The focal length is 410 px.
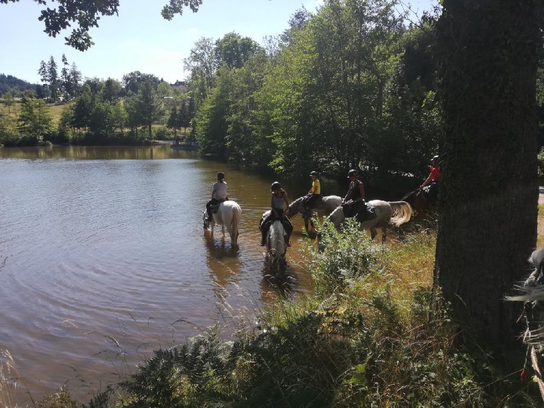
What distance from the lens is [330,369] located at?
4.09 meters

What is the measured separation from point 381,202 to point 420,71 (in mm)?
30237

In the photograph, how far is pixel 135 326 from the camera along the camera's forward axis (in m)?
7.37

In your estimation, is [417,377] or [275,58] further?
[275,58]

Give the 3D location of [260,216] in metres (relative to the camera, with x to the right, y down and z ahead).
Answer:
(-0.50, 0.51, 17.41)

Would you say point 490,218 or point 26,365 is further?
point 26,365

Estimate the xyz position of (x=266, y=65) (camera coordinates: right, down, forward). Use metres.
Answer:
(-0.60, -14.42, 43.03)

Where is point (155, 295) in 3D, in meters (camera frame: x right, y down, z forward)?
(-2.49, 1.95, 8.83)

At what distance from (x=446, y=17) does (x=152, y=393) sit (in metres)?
4.68

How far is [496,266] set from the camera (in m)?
3.94

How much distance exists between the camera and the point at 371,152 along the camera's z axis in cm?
2166

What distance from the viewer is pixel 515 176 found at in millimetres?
3854

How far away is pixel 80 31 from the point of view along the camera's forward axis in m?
7.62

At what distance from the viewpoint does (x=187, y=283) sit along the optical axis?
9.55 m

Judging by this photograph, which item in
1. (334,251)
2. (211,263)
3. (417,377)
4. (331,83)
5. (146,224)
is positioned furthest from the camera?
(331,83)

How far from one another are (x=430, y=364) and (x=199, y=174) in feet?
104

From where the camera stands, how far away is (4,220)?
54.2 feet

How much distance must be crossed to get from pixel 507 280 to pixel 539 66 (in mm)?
2149

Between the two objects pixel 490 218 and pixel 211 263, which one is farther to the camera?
pixel 211 263

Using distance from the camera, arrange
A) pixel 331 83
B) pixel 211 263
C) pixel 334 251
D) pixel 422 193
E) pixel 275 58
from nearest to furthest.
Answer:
pixel 334 251, pixel 211 263, pixel 422 193, pixel 331 83, pixel 275 58

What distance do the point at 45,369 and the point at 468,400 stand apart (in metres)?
5.68

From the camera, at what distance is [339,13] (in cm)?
2220

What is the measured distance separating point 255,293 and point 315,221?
2.01m
